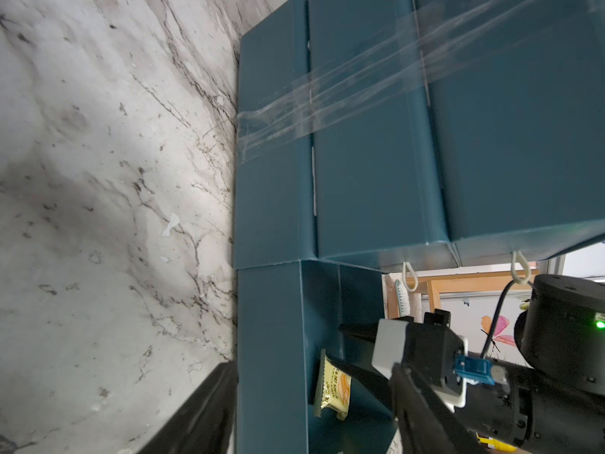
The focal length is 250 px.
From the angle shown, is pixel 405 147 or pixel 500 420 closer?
pixel 405 147

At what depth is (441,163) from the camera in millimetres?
127

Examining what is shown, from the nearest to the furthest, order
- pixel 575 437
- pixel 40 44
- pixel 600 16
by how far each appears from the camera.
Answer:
pixel 600 16, pixel 40 44, pixel 575 437

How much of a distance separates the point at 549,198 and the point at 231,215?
7.55 inches

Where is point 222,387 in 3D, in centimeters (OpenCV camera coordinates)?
(-2.5, 4.7, 8.0)

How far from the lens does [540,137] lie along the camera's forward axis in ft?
0.345

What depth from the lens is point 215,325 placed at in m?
0.180

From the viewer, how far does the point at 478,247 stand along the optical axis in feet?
0.450

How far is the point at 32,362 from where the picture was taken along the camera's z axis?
10.6cm

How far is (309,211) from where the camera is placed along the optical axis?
16.7 cm

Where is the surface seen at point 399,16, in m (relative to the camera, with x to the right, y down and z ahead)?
(0.058, -0.117, 0.151)

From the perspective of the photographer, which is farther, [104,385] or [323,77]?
[323,77]

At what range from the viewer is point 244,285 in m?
0.191

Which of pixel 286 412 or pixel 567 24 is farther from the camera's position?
pixel 286 412

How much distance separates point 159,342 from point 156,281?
32 mm

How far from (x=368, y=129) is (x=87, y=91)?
15.2 centimetres

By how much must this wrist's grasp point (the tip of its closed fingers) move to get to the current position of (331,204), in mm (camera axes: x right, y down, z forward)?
(14, -65, 63)

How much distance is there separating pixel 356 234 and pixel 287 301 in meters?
0.062

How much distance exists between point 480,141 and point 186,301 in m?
0.185

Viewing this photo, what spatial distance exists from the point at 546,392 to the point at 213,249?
0.815ft

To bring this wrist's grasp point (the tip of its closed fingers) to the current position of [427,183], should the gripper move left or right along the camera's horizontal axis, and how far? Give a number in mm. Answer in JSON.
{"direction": "right", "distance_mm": 59}

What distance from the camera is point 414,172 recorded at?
131 millimetres

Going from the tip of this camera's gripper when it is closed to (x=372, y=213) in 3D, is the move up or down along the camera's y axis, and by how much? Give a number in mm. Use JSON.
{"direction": "up", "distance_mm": 59}

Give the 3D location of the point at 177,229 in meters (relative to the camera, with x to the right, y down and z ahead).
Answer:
(-0.080, 0.002, 0.168)

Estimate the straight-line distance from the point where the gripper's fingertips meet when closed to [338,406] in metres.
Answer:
0.204

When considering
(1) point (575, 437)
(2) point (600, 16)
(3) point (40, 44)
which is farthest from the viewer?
(1) point (575, 437)

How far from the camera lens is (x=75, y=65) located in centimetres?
13.7
